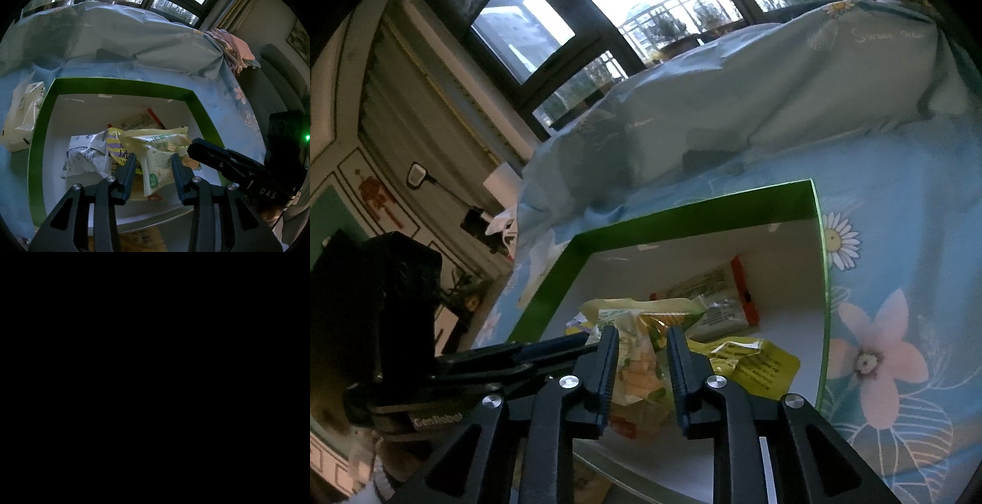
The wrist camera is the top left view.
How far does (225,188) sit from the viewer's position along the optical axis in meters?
0.066

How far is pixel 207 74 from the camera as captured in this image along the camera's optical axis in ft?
1.624

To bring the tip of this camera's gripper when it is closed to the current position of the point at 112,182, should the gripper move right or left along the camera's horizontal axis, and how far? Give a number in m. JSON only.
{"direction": "left", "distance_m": 0.029}

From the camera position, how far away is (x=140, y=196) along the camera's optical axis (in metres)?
0.125

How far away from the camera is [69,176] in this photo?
0.123m

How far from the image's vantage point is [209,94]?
41.8 centimetres

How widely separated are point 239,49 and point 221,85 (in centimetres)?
27.6

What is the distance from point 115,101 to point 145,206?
178 millimetres

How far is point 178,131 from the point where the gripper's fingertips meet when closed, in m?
0.040

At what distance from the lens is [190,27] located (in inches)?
14.62

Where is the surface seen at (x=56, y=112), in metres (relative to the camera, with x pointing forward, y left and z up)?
(0.139, 0.155, 0.022)

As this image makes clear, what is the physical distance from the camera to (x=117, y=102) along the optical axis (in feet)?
0.659

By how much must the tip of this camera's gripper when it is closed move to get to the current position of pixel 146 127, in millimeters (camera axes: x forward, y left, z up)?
(82, 17, 34)

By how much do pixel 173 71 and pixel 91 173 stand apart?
40.7 centimetres

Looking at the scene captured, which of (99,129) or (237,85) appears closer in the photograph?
(99,129)

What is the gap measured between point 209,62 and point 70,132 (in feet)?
2.110

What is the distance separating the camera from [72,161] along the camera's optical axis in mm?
109

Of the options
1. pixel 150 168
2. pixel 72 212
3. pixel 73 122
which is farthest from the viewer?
pixel 73 122

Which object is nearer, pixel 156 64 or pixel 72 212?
pixel 72 212

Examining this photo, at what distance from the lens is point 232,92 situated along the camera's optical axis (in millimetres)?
513

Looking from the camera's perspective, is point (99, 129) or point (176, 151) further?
point (99, 129)

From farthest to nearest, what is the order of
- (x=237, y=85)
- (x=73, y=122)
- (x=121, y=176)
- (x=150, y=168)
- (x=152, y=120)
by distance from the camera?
(x=237, y=85) → (x=152, y=120) → (x=73, y=122) → (x=150, y=168) → (x=121, y=176)

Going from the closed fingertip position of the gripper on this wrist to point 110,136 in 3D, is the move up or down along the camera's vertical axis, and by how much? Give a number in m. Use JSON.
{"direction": "up", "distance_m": 0.023}

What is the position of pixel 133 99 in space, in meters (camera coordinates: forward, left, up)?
(0.213, 0.039, 0.051)

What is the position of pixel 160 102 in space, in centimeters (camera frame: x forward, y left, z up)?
(24.1, -0.9, 4.9)

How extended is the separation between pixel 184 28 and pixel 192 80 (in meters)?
0.244

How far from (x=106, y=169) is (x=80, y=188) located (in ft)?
0.190
